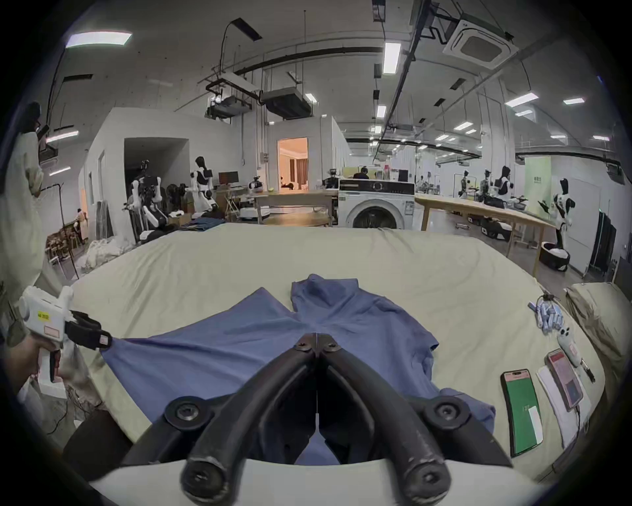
The surface at <375, 217> sits 1.39 m from the camera.
The surface at <260, 95> sits 4.18 m from the camera.
The surface at <281, 160> sits 6.29 m from the camera.
The surface at <231, 108> sits 4.17 m from the camera.
The surface at <325, 196> sits 1.48 m from the camera.
The surface at <401, 186> sits 1.23 m from the camera.
